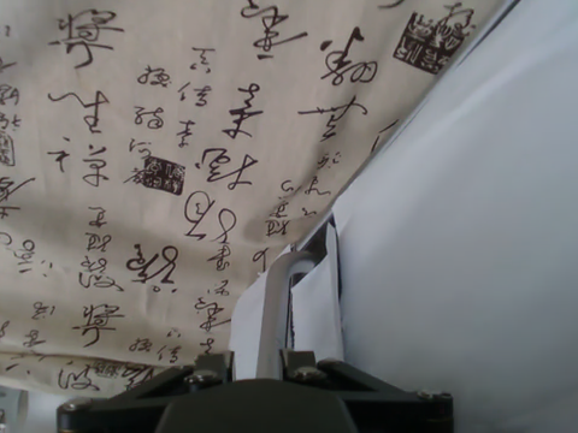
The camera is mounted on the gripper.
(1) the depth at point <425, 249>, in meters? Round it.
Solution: Approximately 0.23 meters
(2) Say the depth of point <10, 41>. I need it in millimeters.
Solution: Approximately 312 millimeters
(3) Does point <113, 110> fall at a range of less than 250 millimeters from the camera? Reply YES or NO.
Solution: NO
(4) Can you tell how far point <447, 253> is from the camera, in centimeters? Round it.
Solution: Approximately 22 centimeters
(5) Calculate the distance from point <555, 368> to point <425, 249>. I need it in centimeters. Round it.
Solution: Approximately 8 centimeters
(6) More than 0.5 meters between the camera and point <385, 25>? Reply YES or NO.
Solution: NO
